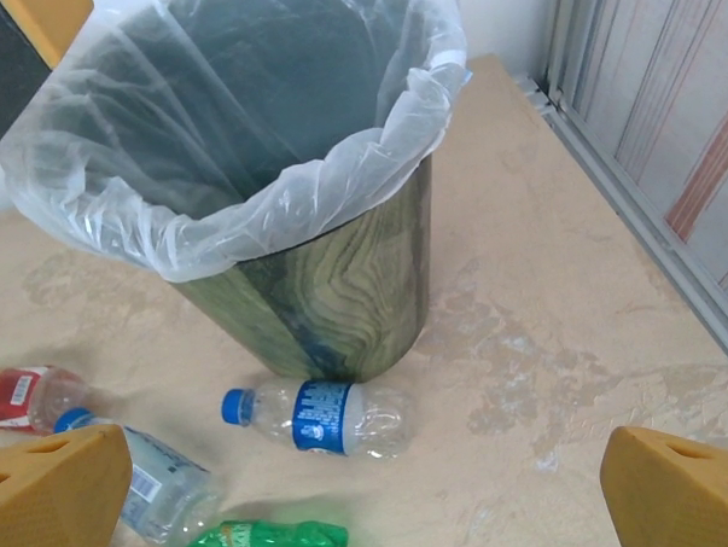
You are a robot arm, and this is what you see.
### Say the depth of the spot at pixel (321, 112). Use centimetres. Answer in a sentence.
The spot at pixel (321, 112) appears at a camera distance of 40 cm.

### Tell me the distance from the viewpoint to the striped wall seen at (691, 123). Use centimetres. Answer in a sentence.
From the lens, the striped wall seen at (691, 123) is about 45 cm away.

### How far into the scene is the spot at pixel (209, 243), counting from the camera? Use centimetres. Answer in a sentence.
From the viewpoint of this photo, the spot at pixel (209, 243) is 20 cm away.

### How far is the spot at pixel (543, 209) beyond the spot at pixel (723, 45) as seen from the camera? Use centimetres. Answer in a sentence.
The front-to-back separation from the spot at pixel (723, 45) back to the spot at pixel (543, 209) is 11 cm.

### If I'm looking through this camera, how far away is the spot at pixel (599, 262)? Use centimetres. Answer in a sentence.
The spot at pixel (599, 262) is at a depth of 46 cm.

### In this picture, how far from the camera is the spot at pixel (574, 236)? Use centimetres. Answer in a sentence.
The photo places the spot at pixel (574, 236) at a depth of 48 cm.

### How much distance separates the camera from the spot at pixel (698, 287)? Use centimetres. Answer in a sentence.
The z-distance from the camera to the spot at pixel (698, 287) is 46 cm.

